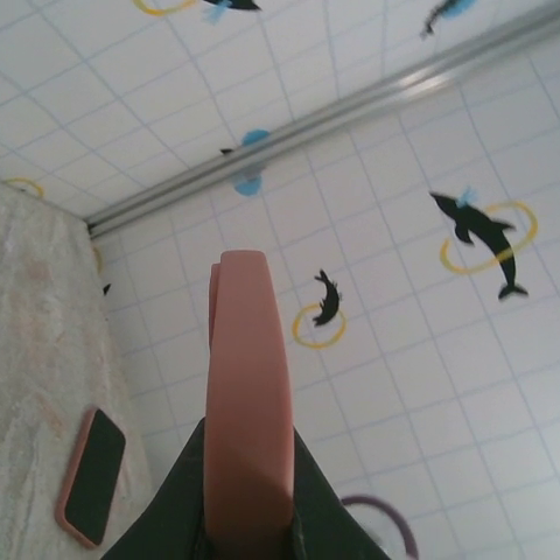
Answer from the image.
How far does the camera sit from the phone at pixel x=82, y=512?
about 480 millimetres
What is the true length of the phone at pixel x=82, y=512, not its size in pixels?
about 145 millimetres
